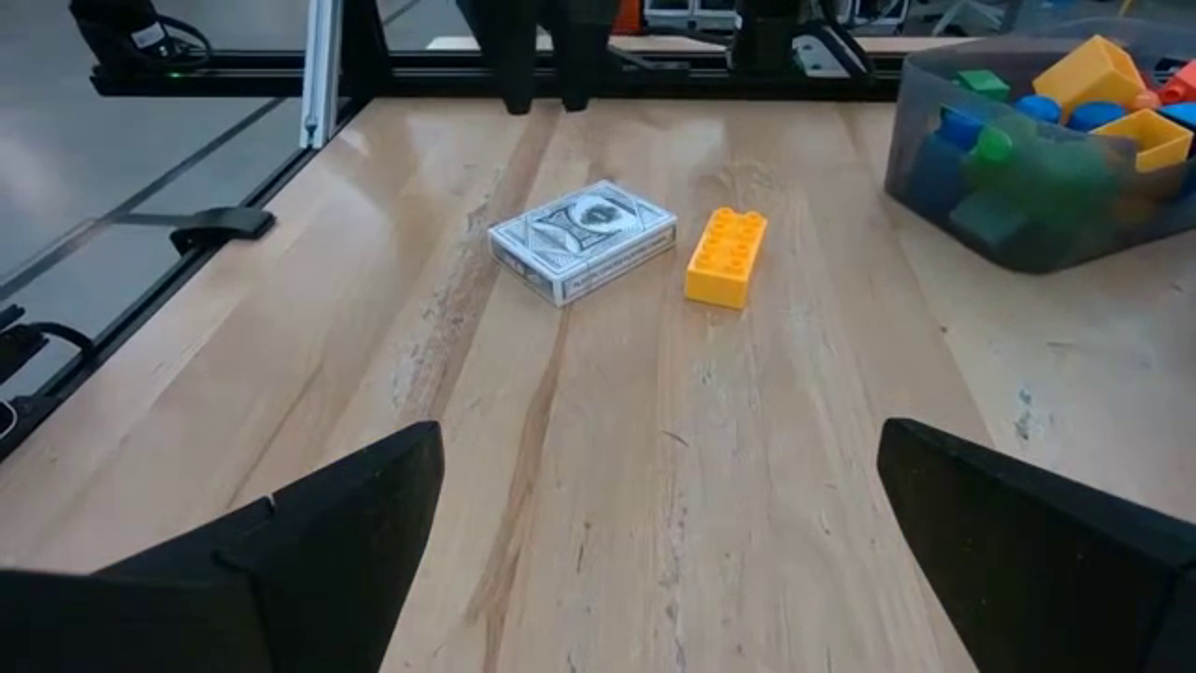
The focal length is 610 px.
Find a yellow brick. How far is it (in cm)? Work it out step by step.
Position in the image: (720, 262)
Endpoints: (698, 249), (754, 264)
Span in the image = √((754 − 698)² + (264 − 249)²) = 58 px
Actual span ≈ 3.1 cm
Distance from the camera = focal length × actual span ÷ span in the image = 610 × 3.1 ÷ 58 = 32.6 cm
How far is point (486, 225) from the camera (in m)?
0.39
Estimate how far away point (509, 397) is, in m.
0.28
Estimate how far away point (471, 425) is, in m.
0.27
